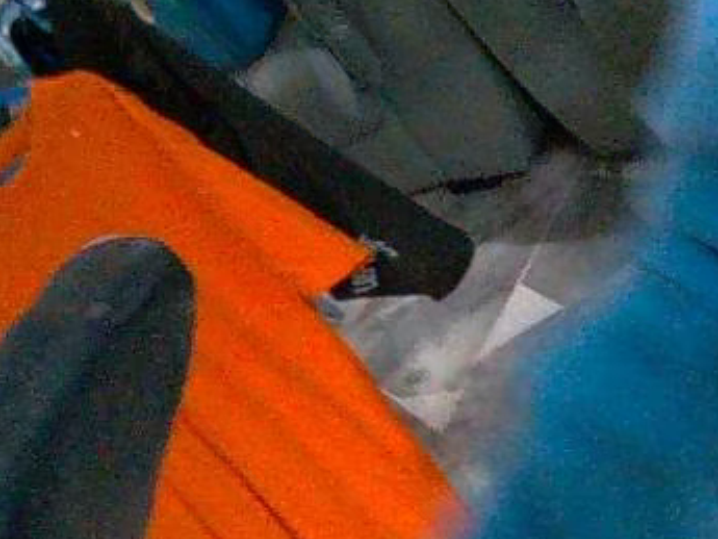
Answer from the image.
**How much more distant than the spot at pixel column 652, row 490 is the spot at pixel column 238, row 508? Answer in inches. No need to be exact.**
32 in

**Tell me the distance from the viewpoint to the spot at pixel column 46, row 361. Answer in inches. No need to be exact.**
3 in

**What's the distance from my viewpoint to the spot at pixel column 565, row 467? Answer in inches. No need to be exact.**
3 in

